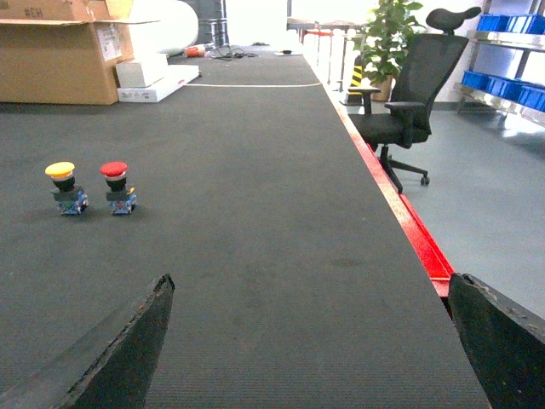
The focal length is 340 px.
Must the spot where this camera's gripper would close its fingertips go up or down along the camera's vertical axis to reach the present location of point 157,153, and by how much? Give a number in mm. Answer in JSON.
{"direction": "up", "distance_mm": 157}

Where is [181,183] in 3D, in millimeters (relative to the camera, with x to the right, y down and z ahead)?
(-181, -54, 643)

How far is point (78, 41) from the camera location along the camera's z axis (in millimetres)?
1029

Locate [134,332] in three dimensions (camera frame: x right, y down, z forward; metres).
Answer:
(-0.032, 0.027, 0.076)

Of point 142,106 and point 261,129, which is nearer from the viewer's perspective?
point 261,129

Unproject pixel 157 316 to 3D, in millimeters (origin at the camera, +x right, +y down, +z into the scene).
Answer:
(-31, 27, 89)

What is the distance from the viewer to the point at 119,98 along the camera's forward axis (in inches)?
45.78

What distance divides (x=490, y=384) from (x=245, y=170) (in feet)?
2.100

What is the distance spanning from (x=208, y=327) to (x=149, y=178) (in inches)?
15.66

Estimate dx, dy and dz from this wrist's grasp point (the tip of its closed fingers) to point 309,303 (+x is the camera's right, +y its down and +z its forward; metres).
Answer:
(0.026, 0.080, 0.283)

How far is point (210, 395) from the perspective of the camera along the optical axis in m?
0.298

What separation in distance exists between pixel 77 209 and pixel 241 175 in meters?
0.290

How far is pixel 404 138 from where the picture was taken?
2074 millimetres

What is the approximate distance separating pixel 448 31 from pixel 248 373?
2.358m

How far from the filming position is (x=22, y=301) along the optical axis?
1.253 ft

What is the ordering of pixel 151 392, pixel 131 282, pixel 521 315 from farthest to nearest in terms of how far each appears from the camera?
pixel 131 282 > pixel 151 392 > pixel 521 315

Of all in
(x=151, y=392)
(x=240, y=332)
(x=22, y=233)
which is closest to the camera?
(x=151, y=392)

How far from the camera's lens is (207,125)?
0.959 meters

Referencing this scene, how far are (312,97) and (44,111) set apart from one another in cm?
87.9

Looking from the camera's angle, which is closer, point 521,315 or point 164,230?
point 521,315

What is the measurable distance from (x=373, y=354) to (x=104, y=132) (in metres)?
0.869

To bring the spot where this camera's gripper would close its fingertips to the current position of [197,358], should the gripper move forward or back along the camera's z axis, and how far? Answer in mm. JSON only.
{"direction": "forward", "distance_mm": 225}

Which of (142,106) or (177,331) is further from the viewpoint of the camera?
(142,106)

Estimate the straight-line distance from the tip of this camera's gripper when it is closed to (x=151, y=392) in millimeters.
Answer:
270

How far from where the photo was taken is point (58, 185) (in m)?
0.512

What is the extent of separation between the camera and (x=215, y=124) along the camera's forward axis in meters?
0.968

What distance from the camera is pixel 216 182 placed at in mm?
651
